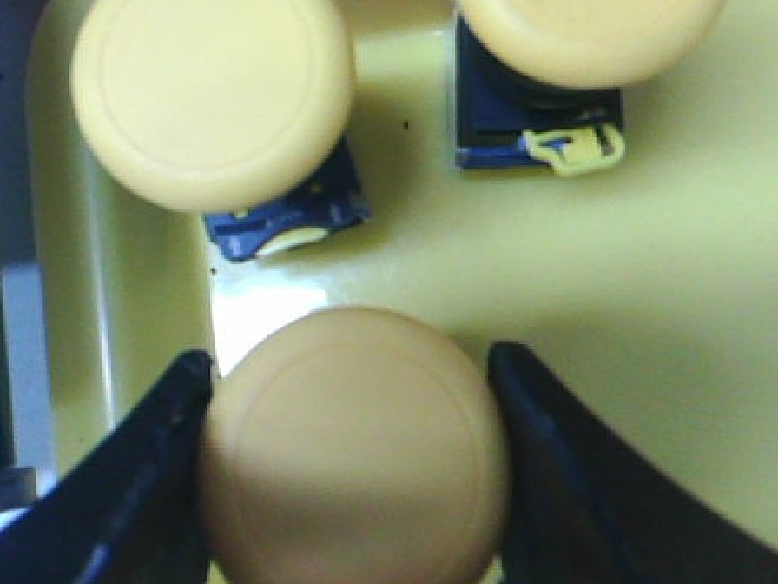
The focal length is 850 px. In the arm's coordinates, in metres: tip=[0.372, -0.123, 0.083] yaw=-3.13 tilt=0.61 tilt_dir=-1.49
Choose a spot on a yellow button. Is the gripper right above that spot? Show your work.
Yellow button: pixel (210, 70)
Where the gripper would land: (368, 416)
Error right in the picture ≈ -0.018 m
Error up in the picture ≈ 0.045 m
Picture right, in the arm's axes = (cos(yaw), sin(yaw)) = (cos(-3.13), sin(-3.13)) = (-1.000, -0.012)
Picture up, in the arm's axes = (-sin(yaw), cos(yaw)) = (0.012, -1.000)
Move = error right × picture right + error up × picture up = -0.018 × (-1.000, -0.012) + 0.045 × (0.012, -1.000) = (0.019, -0.045) m
Target = tip + move = (0.372, -0.123) + (0.019, -0.045) = (0.391, -0.168) m
Length of the move = √(0.019² + (-0.045)²) = 0.049 m
Lined up (within 0.02 m)? 0.049 ≥ 0.02, so no
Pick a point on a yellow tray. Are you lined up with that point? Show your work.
Yellow tray: pixel (709, 287)
Where the gripper would land: (368, 416)
Error right in the picture ≈ 0.070 m
Error up in the picture ≈ 0.023 m
Picture right, in the arm's axes = (cos(yaw), sin(yaw)) = (cos(-3.13), sin(-3.13)) = (-1.000, -0.012)
Picture up, in the arm's axes = (-sin(yaw), cos(yaw)) = (0.012, -1.000)
Move = error right × picture right + error up × picture up = 0.070 × (-1.000, -0.012) + 0.023 × (0.012, -1.000) = (-0.070, -0.024) m
Target = tip + move = (0.372, -0.123) + (-0.070, -0.024) = (0.302, -0.147) m
Length of the move = √((-0.070)² + (-0.024)²) = 0.074 m
Lined up (within 0.02 m)? 0.074 ≥ 0.02, so no
